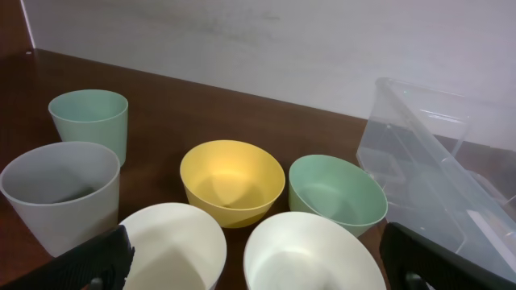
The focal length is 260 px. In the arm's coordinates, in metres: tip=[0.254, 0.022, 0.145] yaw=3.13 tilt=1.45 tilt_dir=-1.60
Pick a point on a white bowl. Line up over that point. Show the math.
White bowl: at (303, 254)
Where the gripper would land: below the image
Error right in the image ≈ 0.077 m
Error up in the image ≈ 0.104 m
Image right, in the arm's axes = (cos(yaw), sin(yaw)) = (cos(3.13), sin(3.13)) = (-1.000, 0.012)
Image up, in the arm's axes = (-sin(yaw), cos(yaw)) = (-0.012, -1.000)
Move = error right × image right + error up × image up = 0.077 × (-1.000, 0.012) + 0.104 × (-0.012, -1.000) = (-0.078, -0.103) m
Target = tip + move = (0.254, 0.022) + (-0.078, -0.103) = (0.176, -0.081) m
Length of the move = √((-0.078)² + (-0.103)²) = 0.129 m
Lined up to begin with (within 0.02 m)? 0.129 ≥ 0.02, so no
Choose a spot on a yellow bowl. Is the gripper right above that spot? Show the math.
Yellow bowl: at (231, 173)
Where the gripper would land: below the image
Error right in the image ≈ -0.009 m
Error up in the image ≈ 0.218 m
Image right, in the arm's axes = (cos(yaw), sin(yaw)) = (cos(3.13), sin(3.13)) = (-1.000, 0.012)
Image up, in the arm's axes = (-sin(yaw), cos(yaw)) = (-0.012, -1.000)
Move = error right × image right + error up × image up = -0.009 × (-1.000, 0.012) + 0.218 × (-0.012, -1.000) = (0.006, -0.218) m
Target = tip + move = (0.254, 0.022) + (0.006, -0.218) = (0.260, -0.196) m
Length of the move = √(0.006² + (-0.218)²) = 0.218 m
Lined up (within 0.02 m)? 0.218 ≥ 0.02, so no
